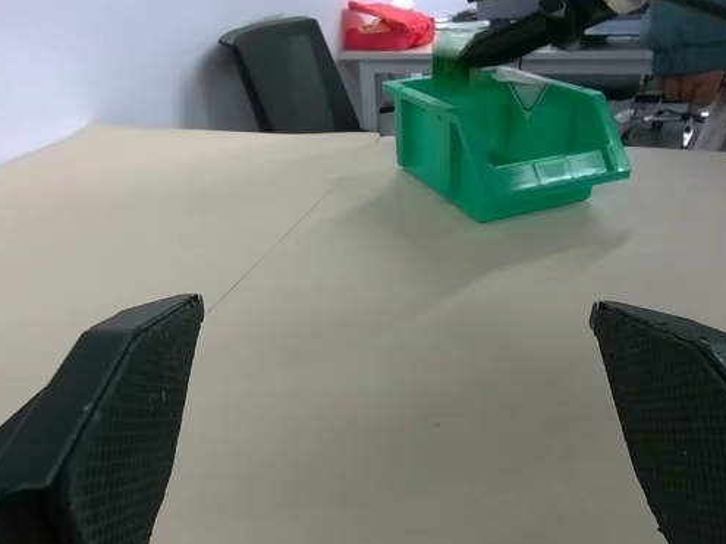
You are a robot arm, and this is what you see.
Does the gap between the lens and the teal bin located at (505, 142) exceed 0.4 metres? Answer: Yes
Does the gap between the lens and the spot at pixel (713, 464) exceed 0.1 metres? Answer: No
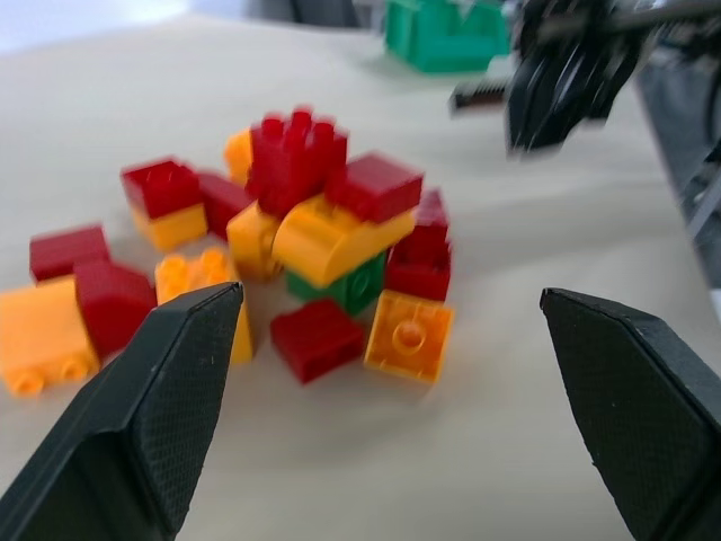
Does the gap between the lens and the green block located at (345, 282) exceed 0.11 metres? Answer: Yes
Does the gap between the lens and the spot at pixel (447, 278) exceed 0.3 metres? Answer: No
